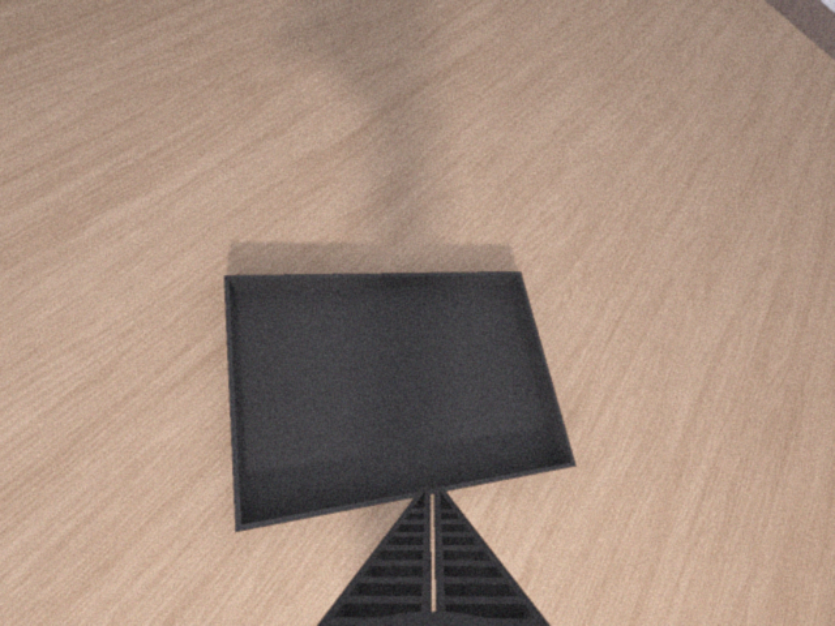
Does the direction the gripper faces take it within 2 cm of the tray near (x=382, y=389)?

Nope.

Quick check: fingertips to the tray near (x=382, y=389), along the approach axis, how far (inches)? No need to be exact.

8 in forward.

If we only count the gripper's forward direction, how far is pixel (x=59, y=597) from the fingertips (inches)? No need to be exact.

3 in more.

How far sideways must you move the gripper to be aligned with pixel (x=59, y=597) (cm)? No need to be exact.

Roughly 21 cm to the left.

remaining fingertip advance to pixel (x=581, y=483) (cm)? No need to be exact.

Still 21 cm.

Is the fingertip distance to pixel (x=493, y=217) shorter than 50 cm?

Yep.

